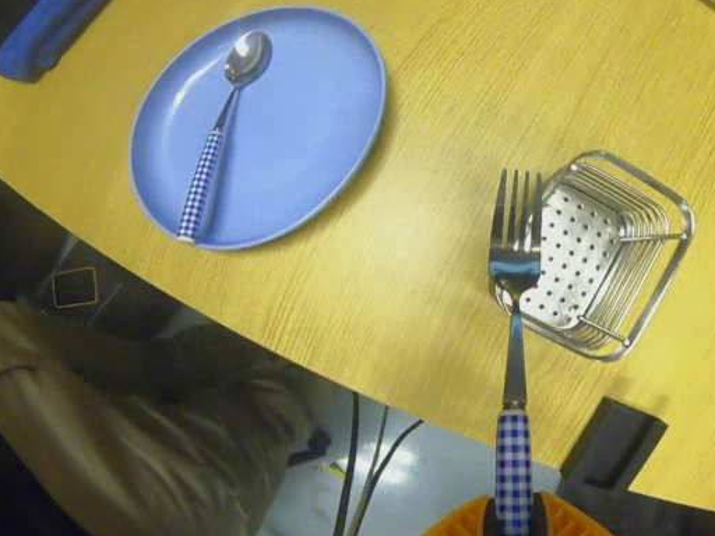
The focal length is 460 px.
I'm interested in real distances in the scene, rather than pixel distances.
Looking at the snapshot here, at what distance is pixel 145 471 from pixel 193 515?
5.9 centimetres

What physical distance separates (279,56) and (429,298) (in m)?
0.244

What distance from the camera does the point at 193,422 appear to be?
426 millimetres

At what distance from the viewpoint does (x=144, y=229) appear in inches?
13.80

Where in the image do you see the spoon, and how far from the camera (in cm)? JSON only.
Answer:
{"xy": [224, 124], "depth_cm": 31.7}

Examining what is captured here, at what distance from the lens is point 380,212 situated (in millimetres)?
313

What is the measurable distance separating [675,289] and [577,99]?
17.7cm

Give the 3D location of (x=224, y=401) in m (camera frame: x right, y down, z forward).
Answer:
(-0.175, 0.176, 0.532)

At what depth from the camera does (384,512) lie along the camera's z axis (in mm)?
1042

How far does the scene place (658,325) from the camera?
0.873 ft

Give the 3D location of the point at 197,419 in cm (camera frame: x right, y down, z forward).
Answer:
(-17.9, 16.7, 43.8)

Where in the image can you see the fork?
(514, 284)

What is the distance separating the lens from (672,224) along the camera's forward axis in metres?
0.266

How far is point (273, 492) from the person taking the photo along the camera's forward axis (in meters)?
0.482

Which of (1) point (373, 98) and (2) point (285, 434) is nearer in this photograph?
(1) point (373, 98)

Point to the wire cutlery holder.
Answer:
[613, 253]

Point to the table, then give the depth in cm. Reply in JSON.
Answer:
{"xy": [509, 39], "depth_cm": 29.9}

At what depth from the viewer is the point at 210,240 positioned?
312 millimetres

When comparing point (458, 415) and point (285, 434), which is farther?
point (285, 434)

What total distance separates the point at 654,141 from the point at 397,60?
20.3 centimetres

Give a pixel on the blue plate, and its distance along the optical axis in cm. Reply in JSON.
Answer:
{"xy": [313, 102], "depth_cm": 31.9}
